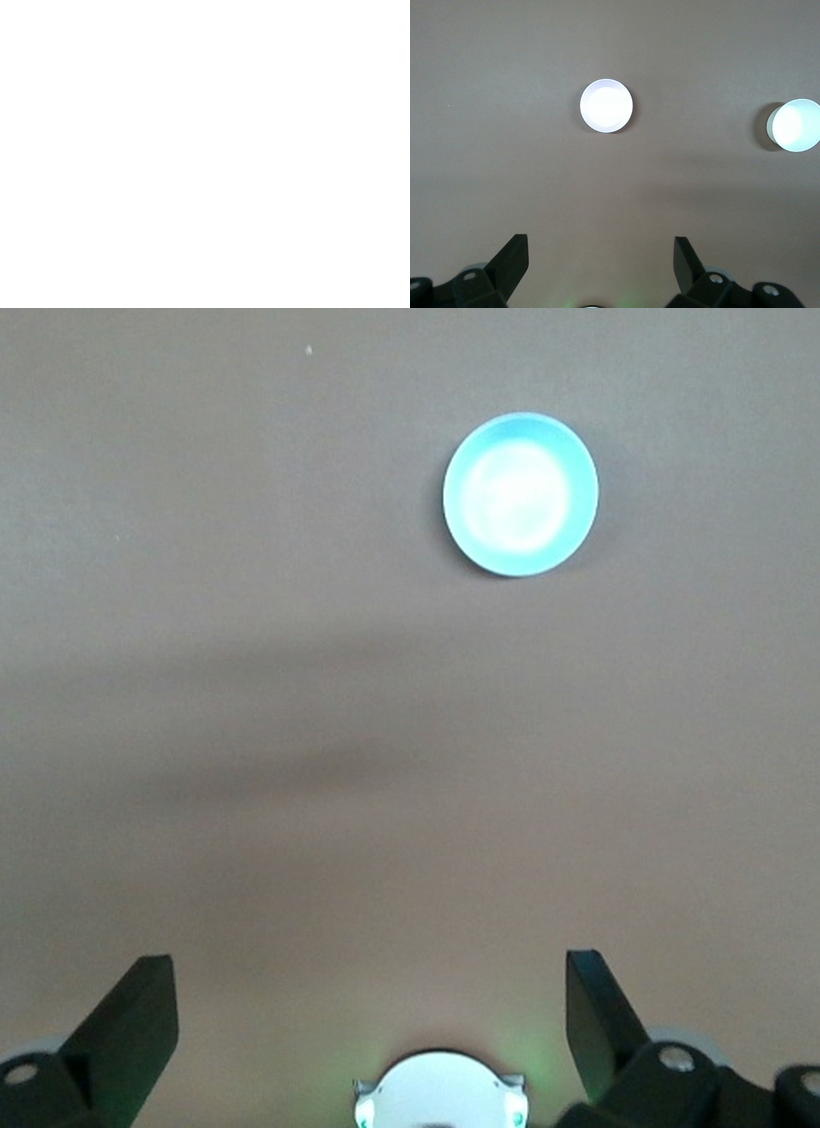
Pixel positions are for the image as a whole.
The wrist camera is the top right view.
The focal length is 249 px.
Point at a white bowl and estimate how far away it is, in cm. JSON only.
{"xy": [795, 125], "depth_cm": 57.8}
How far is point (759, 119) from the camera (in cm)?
60.1
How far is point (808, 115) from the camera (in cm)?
56.5
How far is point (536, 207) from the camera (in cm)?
64.7
